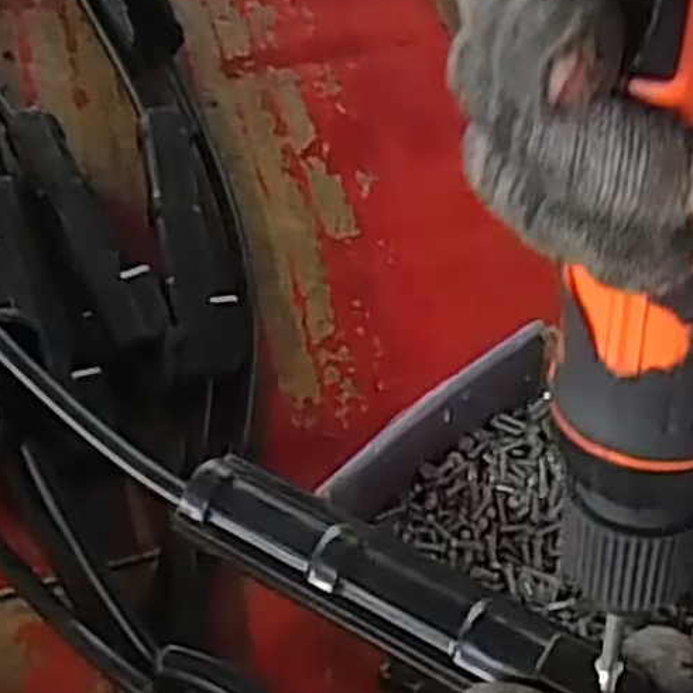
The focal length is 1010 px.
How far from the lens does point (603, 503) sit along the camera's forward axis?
218 mm

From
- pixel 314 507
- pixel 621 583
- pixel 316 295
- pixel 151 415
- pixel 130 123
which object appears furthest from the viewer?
pixel 130 123

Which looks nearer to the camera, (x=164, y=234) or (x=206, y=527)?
(x=206, y=527)

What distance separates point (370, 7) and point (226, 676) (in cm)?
39.7

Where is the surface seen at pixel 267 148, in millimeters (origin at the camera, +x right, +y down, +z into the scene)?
(-41, -103, 529)

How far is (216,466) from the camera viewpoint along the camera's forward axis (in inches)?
13.21

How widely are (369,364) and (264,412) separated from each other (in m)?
0.052

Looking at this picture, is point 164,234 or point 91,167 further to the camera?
point 91,167

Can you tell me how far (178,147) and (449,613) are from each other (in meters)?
0.293

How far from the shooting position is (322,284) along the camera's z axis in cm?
48.5

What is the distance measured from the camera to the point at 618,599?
22.9 centimetres

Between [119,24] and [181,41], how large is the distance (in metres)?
0.034

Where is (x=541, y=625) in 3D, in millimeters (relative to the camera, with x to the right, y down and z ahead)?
(56, 80, 288)

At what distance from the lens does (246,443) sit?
43.2cm

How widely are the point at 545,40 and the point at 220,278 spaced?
0.342 metres

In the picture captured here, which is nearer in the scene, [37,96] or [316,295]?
[316,295]

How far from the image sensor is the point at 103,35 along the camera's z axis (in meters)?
0.564

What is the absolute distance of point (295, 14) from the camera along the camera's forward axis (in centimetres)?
58.2

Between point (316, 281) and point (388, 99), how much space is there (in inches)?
4.94

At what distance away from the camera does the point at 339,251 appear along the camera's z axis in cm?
49.5

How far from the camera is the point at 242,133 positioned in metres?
0.536

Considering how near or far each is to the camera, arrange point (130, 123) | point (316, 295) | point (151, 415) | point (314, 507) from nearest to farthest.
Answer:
point (314, 507), point (151, 415), point (316, 295), point (130, 123)

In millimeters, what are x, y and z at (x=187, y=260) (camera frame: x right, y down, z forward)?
(-72, -39, 461)
